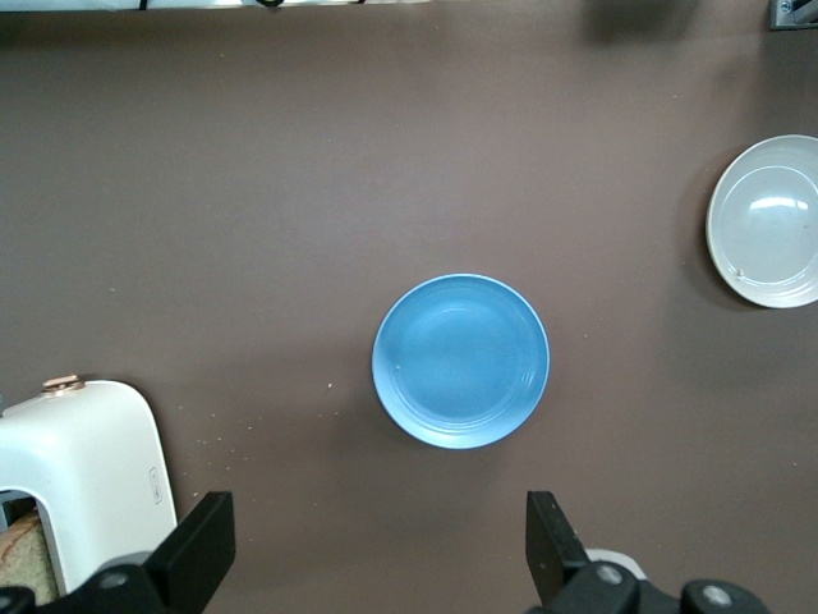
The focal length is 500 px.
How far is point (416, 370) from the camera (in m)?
0.565
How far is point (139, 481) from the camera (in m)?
0.490
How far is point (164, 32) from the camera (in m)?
0.518
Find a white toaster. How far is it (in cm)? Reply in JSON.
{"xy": [81, 448], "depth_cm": 41.7}
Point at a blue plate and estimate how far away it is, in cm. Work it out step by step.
Location: (462, 358)
Endpoints: (398, 424), (523, 299)
Apparent span = √((523 − 398)² + (424 − 299)²) = 177 px
Physical span ≈ 19.6 cm
Depth = focal length × physical span / apparent span = 500 × 19.6 / 177 = 55.4 cm
